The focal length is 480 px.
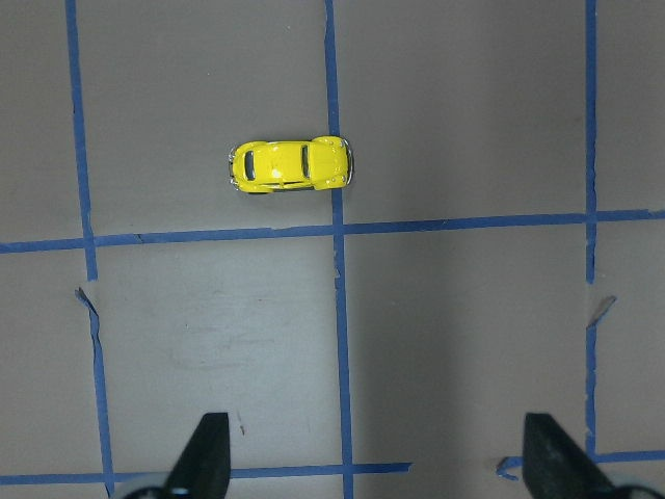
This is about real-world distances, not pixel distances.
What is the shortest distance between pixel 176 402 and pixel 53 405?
12.2cm

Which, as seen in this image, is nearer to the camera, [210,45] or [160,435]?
[210,45]

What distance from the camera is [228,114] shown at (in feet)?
1.48

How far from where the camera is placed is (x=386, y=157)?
0.45 meters

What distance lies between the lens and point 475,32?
442 millimetres

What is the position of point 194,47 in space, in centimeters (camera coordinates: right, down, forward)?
(-13.0, -18.9, 44.5)

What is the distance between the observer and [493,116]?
44.9 cm

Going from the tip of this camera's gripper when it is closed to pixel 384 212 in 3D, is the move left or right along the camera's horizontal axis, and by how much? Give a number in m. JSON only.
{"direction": "right", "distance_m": 0.035}

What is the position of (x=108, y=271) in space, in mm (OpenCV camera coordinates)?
(-218, 20, 463)

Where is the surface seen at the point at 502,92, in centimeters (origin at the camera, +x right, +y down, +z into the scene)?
(15.5, -14.8, 44.7)

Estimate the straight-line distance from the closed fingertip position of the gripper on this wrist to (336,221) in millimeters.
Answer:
311

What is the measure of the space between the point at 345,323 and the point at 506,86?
10.57 inches

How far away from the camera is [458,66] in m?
0.45

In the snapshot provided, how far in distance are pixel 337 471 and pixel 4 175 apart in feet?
1.41

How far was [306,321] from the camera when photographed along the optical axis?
0.47 m

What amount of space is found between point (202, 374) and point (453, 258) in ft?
0.88

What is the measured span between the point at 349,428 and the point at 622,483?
0.915 ft

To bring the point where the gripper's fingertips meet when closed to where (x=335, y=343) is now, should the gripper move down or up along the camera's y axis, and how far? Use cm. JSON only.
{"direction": "down", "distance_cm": 3.2}

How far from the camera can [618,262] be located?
1.508 feet

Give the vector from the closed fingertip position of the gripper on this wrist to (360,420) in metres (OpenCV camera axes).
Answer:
(0.012, 0.109, 0.314)

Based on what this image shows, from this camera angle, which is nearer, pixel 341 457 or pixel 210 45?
pixel 210 45

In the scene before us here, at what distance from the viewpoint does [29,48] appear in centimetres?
44.5

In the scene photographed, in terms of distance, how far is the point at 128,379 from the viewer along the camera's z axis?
47.2cm

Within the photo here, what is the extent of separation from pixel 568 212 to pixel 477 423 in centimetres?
22.2
